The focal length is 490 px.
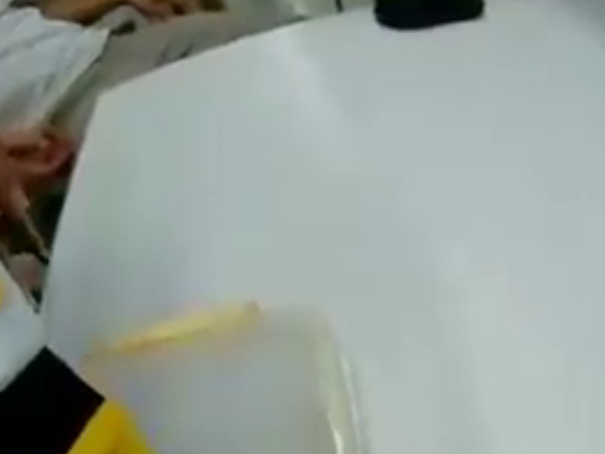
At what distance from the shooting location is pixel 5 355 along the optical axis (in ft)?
0.257

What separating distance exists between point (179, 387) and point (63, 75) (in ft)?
2.311

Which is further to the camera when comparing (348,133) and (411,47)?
(411,47)

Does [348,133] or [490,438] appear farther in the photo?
[348,133]

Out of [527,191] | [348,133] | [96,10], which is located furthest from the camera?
[96,10]

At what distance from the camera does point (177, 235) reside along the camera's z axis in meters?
0.296

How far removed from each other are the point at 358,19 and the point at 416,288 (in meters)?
0.318

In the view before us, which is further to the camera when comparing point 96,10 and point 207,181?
point 96,10

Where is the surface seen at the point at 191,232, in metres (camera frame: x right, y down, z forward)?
(-0.067, 0.002, 0.294)

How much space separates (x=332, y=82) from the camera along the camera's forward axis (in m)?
0.372

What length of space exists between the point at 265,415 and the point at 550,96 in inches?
11.34

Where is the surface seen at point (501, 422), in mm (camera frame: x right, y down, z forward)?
(83, 75, 177)

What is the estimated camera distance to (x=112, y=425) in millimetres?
93

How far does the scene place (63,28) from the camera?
782mm

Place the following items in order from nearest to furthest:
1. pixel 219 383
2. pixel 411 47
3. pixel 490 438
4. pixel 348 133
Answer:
pixel 490 438, pixel 219 383, pixel 348 133, pixel 411 47

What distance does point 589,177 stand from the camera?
0.841ft

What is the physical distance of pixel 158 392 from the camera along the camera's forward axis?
0.224 meters

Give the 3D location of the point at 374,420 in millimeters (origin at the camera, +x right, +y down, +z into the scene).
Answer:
(31, 79, 190)

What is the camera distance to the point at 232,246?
277 millimetres

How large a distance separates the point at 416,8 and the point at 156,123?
0.247m

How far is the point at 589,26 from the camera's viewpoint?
382 millimetres

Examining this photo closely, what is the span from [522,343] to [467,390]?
0.114 ft

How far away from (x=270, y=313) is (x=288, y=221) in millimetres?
61
